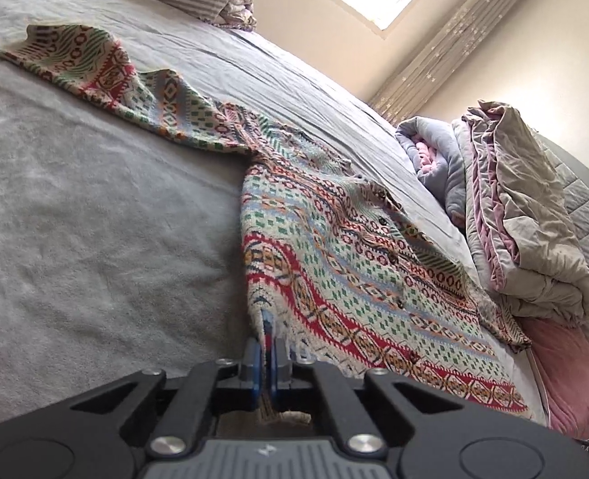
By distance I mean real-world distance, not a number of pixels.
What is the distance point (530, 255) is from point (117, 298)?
0.88m

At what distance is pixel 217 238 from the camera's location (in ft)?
0.92

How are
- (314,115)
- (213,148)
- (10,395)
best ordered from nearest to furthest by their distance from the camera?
(10,395) < (213,148) < (314,115)

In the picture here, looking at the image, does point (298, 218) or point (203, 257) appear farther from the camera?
point (298, 218)

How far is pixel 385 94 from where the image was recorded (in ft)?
7.68

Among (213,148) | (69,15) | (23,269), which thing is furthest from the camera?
(69,15)

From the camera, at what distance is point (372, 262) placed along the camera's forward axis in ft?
1.34

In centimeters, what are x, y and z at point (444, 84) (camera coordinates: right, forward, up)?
(120.7, 228.6, 124.7)

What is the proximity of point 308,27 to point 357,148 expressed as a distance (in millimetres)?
1851

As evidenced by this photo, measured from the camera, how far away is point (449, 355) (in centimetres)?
36.1

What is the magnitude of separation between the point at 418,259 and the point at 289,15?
2.25m

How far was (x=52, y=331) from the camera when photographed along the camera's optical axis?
0.473ft

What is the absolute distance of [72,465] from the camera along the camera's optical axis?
1.61 inches

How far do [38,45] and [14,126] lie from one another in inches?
8.10

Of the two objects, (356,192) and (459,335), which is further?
(356,192)

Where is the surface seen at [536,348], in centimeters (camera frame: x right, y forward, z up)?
(67.7, 71.2, -27.8)

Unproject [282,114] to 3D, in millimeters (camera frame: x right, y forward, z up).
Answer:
(-21, 631, 247)

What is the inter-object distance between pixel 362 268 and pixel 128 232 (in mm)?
260

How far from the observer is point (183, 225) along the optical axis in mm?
264

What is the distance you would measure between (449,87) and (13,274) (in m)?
2.81

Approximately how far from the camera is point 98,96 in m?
0.30

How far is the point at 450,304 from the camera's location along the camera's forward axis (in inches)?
18.79

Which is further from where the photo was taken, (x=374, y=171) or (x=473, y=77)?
(x=473, y=77)
